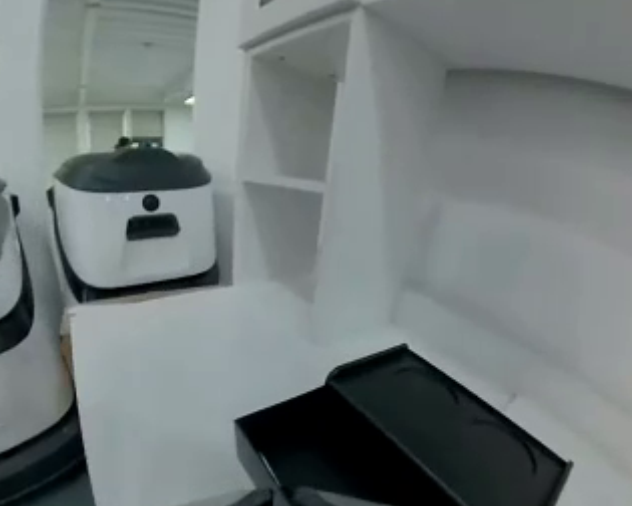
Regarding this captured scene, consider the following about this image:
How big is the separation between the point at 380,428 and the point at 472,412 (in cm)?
11.6

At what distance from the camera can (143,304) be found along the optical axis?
541mm

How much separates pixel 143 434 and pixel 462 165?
1.983 ft

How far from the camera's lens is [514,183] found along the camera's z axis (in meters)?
0.446

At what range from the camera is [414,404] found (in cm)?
27.7

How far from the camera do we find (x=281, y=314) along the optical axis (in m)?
0.575

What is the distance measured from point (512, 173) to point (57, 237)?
3.986 feet

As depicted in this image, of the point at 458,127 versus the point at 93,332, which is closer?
the point at 93,332

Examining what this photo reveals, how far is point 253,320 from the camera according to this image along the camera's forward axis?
0.535 m

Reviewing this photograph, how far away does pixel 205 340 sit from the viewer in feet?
1.470

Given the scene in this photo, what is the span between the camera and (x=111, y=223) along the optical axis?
2.578 feet

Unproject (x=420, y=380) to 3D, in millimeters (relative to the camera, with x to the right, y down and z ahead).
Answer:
(123, 139, 317)

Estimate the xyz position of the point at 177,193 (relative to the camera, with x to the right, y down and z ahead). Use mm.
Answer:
(-417, -198, 910)

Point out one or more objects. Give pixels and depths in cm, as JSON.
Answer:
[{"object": "box", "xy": [416, 436], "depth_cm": 23.2}]

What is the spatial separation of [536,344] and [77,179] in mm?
1152

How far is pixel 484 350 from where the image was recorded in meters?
0.471

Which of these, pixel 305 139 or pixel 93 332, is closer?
pixel 93 332

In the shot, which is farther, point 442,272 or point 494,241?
point 442,272
